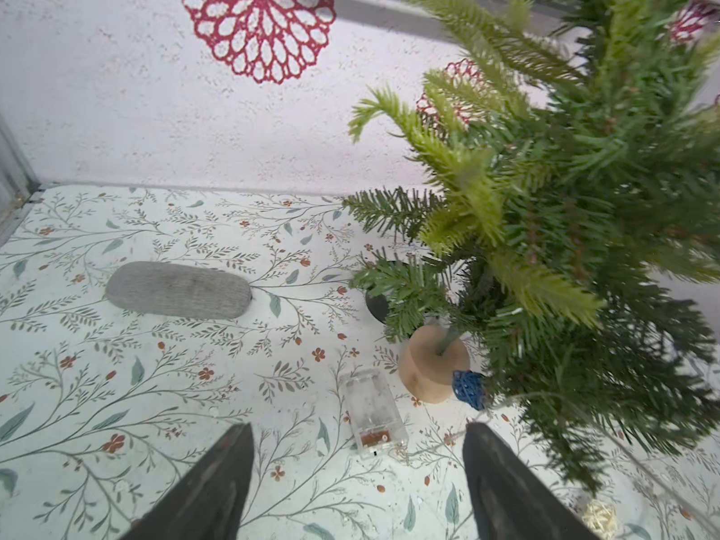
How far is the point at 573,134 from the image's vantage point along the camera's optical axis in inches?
5.91

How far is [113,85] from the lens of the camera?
1.515 feet

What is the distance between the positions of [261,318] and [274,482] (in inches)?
6.97

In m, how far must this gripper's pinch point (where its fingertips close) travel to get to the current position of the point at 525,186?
0.136

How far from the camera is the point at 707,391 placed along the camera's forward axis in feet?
0.552

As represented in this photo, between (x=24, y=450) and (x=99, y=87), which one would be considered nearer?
(x=24, y=450)

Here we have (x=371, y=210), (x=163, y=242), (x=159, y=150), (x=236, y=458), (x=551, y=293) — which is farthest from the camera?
(x=159, y=150)

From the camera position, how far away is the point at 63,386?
1.009ft

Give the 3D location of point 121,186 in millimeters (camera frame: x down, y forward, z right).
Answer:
(-135, 529, -412)

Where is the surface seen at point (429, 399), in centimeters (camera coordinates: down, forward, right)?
(14.4, 35.7, 8.2)

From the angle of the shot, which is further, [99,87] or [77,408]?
[99,87]

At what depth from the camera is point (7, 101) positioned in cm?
44.9

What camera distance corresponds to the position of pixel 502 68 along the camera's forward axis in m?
0.183

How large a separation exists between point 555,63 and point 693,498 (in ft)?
1.614

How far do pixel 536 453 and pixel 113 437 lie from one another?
1.180ft

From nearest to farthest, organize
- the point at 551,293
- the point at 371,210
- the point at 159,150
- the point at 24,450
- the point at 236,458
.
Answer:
the point at 236,458 → the point at 551,293 → the point at 371,210 → the point at 24,450 → the point at 159,150

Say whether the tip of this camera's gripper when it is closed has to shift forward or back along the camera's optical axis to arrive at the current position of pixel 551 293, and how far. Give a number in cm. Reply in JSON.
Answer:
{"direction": "forward", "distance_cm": 3.8}

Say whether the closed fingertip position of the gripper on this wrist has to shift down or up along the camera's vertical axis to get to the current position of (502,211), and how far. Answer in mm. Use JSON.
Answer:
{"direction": "up", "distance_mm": 78}

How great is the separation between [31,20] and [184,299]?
41.0 cm

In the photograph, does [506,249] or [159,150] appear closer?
[506,249]

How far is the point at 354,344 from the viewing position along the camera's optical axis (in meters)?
0.398

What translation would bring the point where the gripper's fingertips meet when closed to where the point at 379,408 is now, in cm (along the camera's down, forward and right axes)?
(10.0, 25.3, 2.0)

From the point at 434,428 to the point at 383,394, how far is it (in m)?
0.067

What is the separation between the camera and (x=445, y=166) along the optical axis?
0.153m

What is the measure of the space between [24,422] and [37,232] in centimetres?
26.9

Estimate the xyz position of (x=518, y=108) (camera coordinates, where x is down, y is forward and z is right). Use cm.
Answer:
(-9.0, 17.6, 9.4)

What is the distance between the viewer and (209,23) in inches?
16.83
